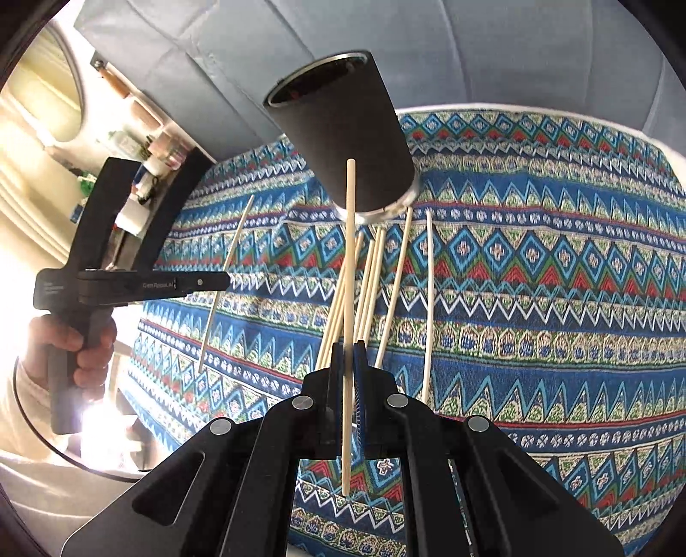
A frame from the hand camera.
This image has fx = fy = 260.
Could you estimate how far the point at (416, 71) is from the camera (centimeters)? 27.3
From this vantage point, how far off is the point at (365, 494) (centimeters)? 18.2
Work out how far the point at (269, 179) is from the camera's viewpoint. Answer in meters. 0.418
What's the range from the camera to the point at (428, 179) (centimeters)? 28.4
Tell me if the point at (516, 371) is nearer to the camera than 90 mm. no
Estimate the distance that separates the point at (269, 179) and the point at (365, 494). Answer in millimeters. 464
